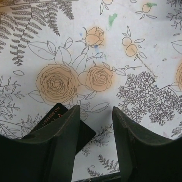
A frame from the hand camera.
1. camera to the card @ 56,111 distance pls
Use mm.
Around 149 mm
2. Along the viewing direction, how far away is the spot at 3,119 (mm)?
Around 144 mm
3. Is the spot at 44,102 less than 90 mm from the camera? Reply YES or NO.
NO
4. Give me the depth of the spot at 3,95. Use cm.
Around 14.0 cm
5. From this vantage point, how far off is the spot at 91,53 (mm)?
Around 143 mm
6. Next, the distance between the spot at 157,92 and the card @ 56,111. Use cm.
Around 11.1 cm
